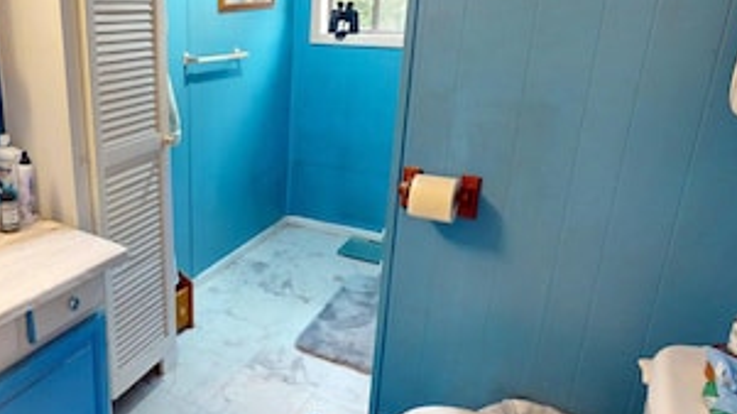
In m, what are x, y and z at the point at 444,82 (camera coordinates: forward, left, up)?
(1.54, -0.17, 0.32)

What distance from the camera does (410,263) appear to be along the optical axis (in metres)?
1.73

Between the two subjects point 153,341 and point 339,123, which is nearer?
point 153,341

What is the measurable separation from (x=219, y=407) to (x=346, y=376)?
0.53 metres

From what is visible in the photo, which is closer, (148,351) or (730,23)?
(730,23)

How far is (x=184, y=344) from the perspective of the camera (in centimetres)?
231

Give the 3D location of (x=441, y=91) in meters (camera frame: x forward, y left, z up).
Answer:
(1.55, -0.16, 0.30)

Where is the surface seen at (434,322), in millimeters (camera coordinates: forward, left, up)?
(1761, -156, -325)

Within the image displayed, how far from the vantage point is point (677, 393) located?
1295 millimetres

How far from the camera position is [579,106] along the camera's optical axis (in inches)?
58.9

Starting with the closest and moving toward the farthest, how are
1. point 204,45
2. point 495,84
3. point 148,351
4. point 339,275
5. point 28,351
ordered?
point 28,351 < point 495,84 < point 148,351 < point 204,45 < point 339,275

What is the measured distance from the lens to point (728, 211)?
1.49m

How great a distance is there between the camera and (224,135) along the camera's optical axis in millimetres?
2745

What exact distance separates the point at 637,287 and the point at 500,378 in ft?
1.40

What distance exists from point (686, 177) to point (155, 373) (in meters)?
1.74

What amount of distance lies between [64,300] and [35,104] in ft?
1.89

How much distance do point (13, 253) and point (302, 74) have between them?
2322 mm

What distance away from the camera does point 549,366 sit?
1707 millimetres

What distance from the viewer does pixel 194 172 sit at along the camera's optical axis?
2544 millimetres

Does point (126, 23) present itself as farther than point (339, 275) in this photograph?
No

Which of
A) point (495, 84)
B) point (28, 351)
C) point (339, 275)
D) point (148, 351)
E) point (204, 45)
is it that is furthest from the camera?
point (339, 275)

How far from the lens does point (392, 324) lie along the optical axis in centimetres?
181

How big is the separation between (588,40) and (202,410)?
161 cm
